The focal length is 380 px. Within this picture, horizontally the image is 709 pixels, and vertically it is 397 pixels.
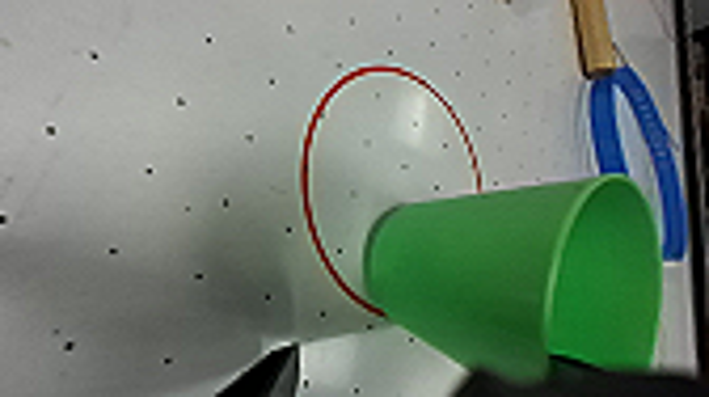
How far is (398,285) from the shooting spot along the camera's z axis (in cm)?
14.8

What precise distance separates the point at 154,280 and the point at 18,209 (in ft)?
0.124

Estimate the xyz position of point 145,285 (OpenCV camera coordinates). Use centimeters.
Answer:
(-6.2, 2.6, 11.4)

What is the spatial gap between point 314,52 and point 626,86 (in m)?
0.400

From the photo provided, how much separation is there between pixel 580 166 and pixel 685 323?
32.2 cm

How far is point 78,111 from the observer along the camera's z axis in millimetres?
108

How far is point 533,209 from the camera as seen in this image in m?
0.112

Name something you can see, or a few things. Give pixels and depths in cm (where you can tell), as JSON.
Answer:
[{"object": "wooden handle", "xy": [592, 35], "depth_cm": 33.8}, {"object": "thin red ring", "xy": [390, 192]}, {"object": "blue ring", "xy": [635, 158]}]

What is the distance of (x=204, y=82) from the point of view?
131 millimetres

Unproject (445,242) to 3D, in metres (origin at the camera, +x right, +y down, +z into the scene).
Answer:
(0.032, 0.015, 0.135)

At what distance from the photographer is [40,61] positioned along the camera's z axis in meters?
0.104

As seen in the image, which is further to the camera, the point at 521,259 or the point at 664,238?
the point at 664,238

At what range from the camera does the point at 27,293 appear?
0.318 ft

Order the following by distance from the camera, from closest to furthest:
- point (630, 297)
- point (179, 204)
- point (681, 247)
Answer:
point (179, 204), point (630, 297), point (681, 247)

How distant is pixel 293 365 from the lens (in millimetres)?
114

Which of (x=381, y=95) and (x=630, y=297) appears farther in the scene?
(x=381, y=95)

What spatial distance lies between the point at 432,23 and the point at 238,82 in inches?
5.07

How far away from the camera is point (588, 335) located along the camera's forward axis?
0.480 ft
